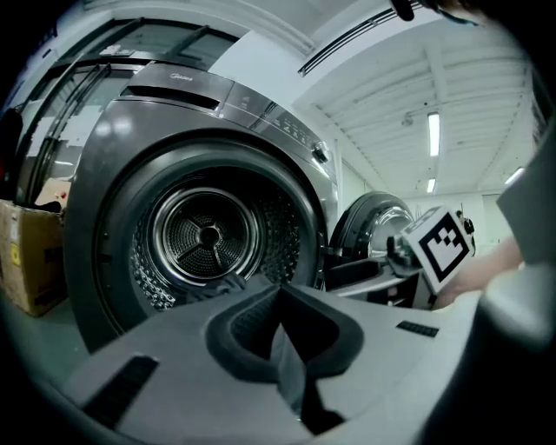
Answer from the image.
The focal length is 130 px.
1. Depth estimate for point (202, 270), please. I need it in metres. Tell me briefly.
I'd estimate 0.567 m.
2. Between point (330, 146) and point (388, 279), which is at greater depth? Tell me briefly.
Point (330, 146).
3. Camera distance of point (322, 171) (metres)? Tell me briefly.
Roughly 0.344 m from the viewpoint.
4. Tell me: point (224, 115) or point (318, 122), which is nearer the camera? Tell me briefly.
point (224, 115)
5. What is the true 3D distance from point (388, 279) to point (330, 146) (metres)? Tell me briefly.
approx 2.525 m
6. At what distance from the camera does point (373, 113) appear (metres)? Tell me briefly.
The depth is 1.537 m.
